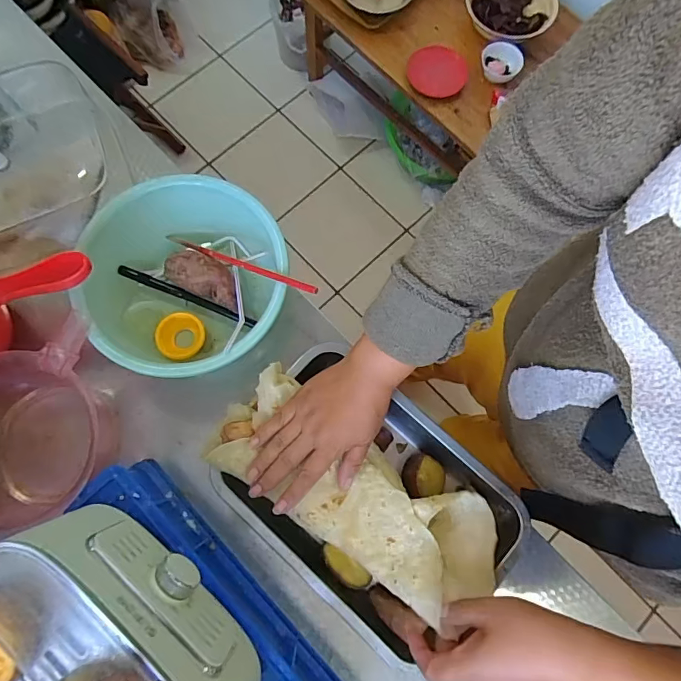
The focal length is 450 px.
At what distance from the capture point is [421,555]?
429mm

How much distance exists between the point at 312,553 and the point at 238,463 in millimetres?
124

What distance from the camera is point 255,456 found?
455 millimetres

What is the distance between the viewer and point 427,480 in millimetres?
480

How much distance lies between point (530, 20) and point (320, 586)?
1.380 meters

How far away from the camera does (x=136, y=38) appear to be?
156.6 centimetres

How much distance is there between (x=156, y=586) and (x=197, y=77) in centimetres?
181.8

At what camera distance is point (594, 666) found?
0.310 meters

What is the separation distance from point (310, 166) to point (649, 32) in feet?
4.685

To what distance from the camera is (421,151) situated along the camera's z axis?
4.300ft

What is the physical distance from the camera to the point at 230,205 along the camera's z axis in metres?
0.524

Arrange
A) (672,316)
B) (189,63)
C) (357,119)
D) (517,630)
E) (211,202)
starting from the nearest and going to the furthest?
1. (672,316)
2. (517,630)
3. (211,202)
4. (357,119)
5. (189,63)

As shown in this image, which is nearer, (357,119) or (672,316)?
(672,316)

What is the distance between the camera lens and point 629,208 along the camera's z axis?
0.837 feet

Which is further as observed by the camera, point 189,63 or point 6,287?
point 189,63

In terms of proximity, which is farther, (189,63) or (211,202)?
(189,63)

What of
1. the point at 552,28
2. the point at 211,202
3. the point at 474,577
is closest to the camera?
the point at 474,577

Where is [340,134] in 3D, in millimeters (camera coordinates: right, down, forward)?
(-1, -686, 1485)

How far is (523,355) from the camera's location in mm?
501

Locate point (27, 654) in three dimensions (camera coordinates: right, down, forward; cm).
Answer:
(-20.0, 20.0, 28.4)

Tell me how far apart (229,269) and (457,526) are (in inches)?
15.17

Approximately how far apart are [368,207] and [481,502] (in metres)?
1.232

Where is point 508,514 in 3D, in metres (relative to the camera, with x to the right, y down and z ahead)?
(0.186, 0.192, 0.492)
